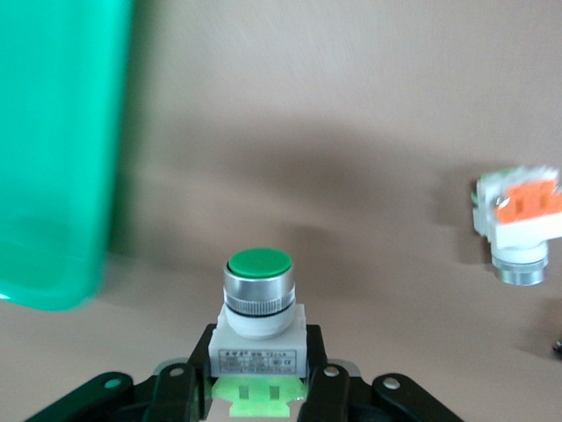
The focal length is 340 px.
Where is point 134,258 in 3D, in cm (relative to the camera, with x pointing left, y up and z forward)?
(10.2, -3.0, 23.3)

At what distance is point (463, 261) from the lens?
219mm

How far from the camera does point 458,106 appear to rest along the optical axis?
18.6 cm

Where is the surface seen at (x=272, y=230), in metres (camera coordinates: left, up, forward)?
(0.007, -0.010, 0.220)

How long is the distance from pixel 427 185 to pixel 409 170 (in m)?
0.01

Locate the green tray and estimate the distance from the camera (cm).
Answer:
(54, 157), 21.1 cm

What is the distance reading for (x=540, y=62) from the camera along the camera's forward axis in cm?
17.6

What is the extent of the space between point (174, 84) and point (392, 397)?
182mm

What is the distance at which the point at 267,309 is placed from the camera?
0.13 metres

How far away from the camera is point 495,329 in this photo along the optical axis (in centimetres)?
23.5

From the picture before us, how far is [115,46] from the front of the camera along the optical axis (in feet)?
0.52

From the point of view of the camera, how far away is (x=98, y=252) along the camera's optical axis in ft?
0.67

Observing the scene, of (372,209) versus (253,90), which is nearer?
(253,90)

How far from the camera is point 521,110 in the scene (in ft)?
0.61

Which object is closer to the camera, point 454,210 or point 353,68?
point 353,68

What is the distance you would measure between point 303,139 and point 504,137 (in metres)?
0.11

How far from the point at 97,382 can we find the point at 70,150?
0.15 m

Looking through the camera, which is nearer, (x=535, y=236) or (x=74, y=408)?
(x=74, y=408)

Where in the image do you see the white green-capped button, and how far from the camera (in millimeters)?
[257,304], 125 millimeters
